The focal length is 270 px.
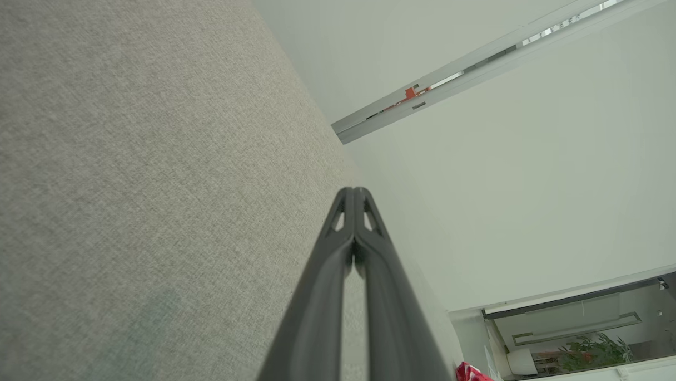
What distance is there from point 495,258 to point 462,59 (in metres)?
0.715

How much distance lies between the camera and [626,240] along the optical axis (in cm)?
83.4

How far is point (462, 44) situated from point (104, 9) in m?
0.649

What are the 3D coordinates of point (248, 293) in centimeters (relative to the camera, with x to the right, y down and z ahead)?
(-6.0, 6.9, 18.4)

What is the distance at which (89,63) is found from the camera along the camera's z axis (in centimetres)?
14.4

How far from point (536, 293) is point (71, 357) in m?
1.330

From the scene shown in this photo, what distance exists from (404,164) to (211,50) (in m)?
0.645

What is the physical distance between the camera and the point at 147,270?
0.140 meters

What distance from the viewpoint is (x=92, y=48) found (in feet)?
0.483

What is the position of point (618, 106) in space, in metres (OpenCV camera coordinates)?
(0.687, -0.206, 0.610)

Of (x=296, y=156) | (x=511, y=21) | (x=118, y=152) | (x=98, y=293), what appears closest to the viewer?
(x=98, y=293)

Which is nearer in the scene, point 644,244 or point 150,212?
point 150,212

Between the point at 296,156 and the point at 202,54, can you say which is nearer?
the point at 202,54

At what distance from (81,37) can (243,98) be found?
0.115m

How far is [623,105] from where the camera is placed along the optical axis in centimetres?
60.7

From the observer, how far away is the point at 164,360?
0.135 m

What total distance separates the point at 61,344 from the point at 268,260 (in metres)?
0.117

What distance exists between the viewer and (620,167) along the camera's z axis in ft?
2.288

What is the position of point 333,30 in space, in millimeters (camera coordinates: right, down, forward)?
(-10, -375, 618)

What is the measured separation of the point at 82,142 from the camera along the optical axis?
13.2cm

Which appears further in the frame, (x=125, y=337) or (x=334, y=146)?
(x=334, y=146)

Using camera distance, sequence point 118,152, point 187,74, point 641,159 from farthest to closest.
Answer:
point 641,159 → point 187,74 → point 118,152

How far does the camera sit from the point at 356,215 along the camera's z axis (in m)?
0.083
